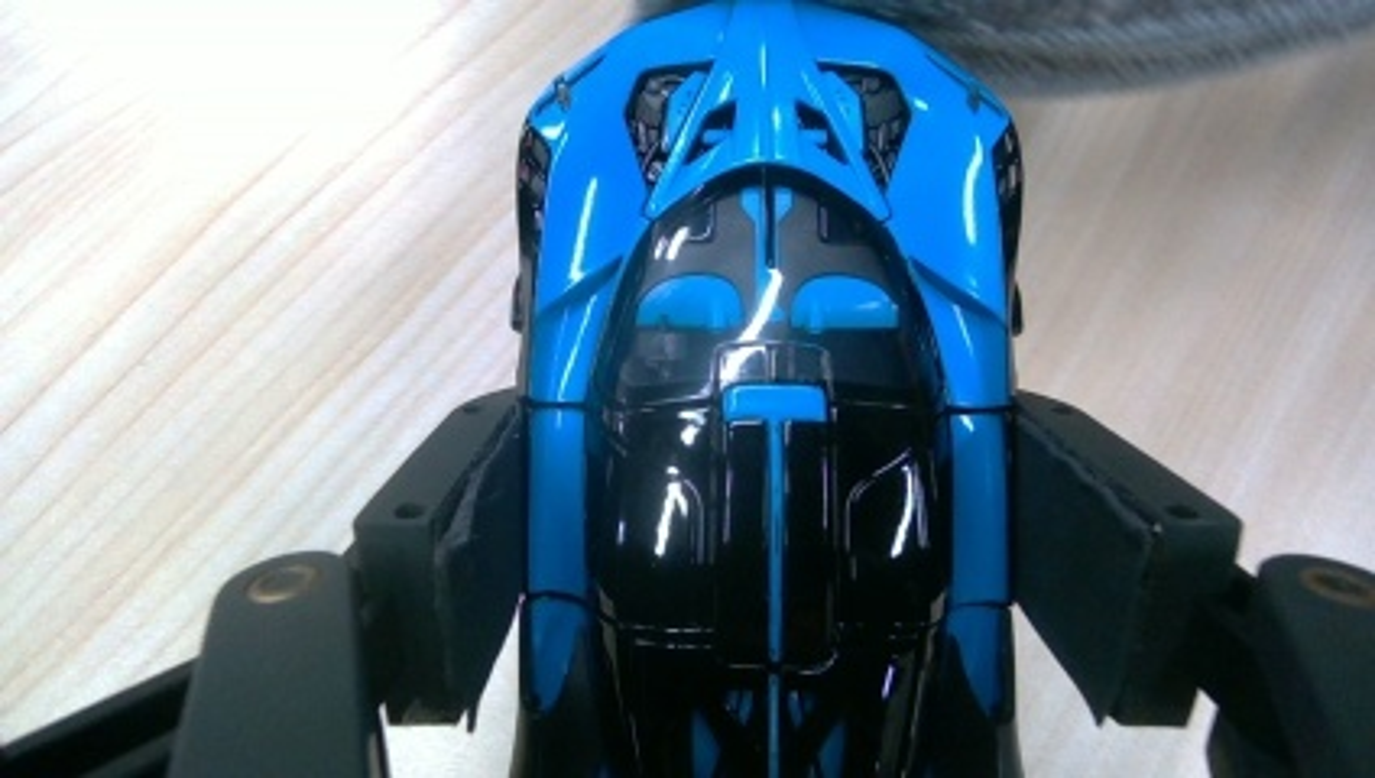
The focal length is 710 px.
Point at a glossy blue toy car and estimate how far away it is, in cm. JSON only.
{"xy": [770, 170], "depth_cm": 8.5}
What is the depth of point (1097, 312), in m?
0.171
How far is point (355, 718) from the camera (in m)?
0.047
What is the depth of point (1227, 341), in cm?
17.0
